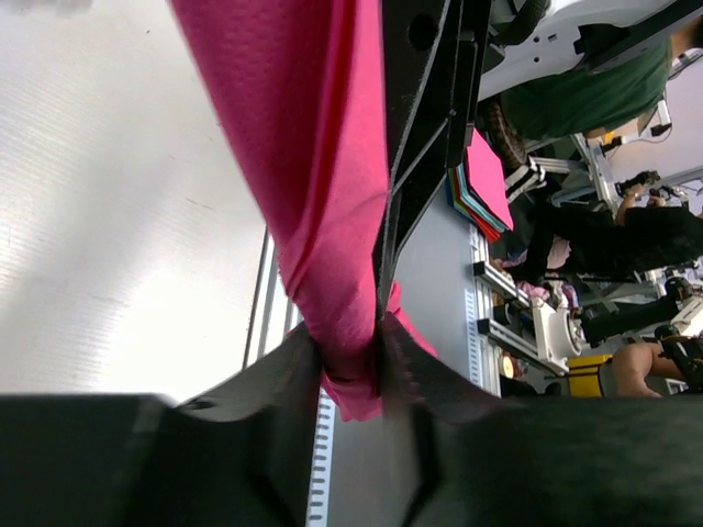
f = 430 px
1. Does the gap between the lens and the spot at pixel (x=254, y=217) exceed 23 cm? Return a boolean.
true
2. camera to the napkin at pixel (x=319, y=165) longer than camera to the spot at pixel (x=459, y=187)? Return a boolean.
false
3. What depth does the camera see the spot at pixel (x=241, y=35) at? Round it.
roughly 7 cm
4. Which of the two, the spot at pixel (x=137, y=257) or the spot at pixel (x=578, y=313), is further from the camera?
the spot at pixel (x=578, y=313)
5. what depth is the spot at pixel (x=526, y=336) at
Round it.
roughly 100 cm
